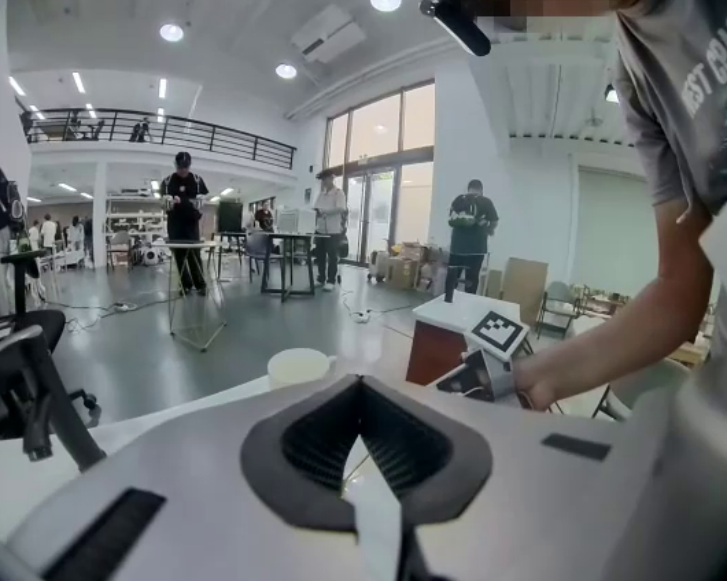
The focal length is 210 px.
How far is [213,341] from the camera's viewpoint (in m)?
1.226

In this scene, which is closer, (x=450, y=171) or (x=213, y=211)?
(x=450, y=171)

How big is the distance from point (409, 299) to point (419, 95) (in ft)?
14.413

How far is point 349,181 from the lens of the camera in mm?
4874

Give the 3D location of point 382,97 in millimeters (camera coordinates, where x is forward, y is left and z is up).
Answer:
(3813, -490, 4617)

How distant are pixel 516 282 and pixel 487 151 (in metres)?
2.141

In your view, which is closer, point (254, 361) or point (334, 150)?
point (254, 361)

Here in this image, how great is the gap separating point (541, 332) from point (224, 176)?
292.66 inches

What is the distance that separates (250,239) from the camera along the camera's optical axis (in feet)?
7.999

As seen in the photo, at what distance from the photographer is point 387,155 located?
408.0cm

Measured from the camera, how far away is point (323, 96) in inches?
156.62

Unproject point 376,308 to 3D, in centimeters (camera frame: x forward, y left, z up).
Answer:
(227.3, -14.3, -20.5)

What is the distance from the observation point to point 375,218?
4653 mm

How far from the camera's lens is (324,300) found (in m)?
2.371

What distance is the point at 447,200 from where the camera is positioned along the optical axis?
127.44 inches

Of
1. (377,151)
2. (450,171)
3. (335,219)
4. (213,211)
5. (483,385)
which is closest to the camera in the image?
(483,385)

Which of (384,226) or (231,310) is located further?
(384,226)

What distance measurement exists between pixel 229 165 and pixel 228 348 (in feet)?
17.175

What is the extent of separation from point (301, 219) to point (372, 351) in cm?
148.5

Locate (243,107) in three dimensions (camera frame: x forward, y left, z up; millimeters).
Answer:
(3859, 3204, 4897)

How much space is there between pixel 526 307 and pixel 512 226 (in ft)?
4.094

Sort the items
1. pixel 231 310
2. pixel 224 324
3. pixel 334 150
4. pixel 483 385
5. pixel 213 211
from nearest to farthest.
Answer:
pixel 483 385 < pixel 224 324 < pixel 231 310 < pixel 334 150 < pixel 213 211

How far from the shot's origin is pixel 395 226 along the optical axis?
4.371 metres
